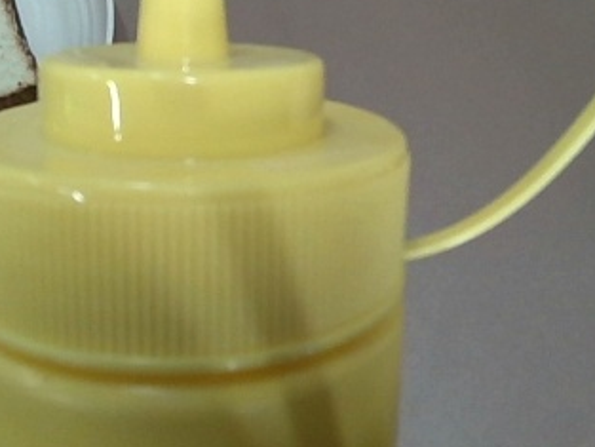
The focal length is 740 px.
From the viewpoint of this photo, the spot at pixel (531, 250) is 36 cm away.
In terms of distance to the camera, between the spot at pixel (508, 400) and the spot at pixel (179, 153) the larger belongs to the spot at pixel (508, 400).
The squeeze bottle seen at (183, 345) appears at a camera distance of 8 cm.
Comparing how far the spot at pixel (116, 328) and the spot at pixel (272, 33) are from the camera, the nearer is the spot at pixel (116, 328).
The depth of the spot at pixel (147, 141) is 8 cm.
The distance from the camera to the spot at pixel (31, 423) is 8 cm.
